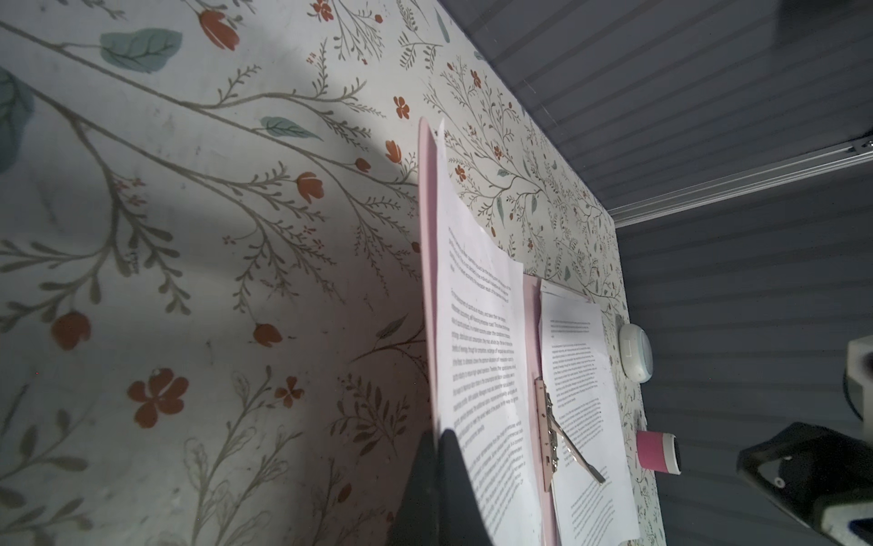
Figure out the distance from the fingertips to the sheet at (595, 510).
36.8 centimetres
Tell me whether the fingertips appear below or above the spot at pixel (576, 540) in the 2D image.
above
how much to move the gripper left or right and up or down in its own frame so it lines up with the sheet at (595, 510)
right 18.2 centimetres / down 29.1 centimetres
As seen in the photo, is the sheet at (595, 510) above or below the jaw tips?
below
